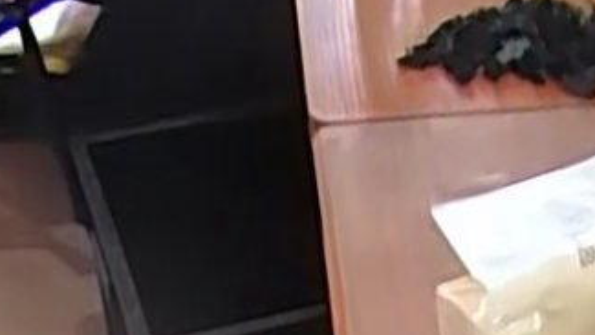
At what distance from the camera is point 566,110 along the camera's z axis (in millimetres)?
902

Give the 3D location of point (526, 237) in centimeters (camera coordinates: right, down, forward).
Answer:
(10.7, 3.2, 60.5)

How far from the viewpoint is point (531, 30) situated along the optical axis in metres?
0.98

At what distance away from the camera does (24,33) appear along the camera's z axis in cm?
177.7

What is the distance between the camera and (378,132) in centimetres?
90.0

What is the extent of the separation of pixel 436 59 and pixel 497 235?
0.38 metres

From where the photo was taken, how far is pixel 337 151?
34.88 inches

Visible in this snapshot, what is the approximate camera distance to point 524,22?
0.98 m

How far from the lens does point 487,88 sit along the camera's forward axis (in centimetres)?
93.0

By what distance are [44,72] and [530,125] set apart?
974 millimetres

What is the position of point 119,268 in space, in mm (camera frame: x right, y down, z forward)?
(-180, 102, 1330)

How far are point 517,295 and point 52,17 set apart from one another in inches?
53.69

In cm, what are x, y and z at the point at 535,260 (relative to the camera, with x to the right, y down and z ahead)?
(10.9, 4.3, 59.3)

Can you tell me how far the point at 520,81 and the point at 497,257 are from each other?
35.9 cm

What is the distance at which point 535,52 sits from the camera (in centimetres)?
96.0

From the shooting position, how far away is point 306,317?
1.20 meters
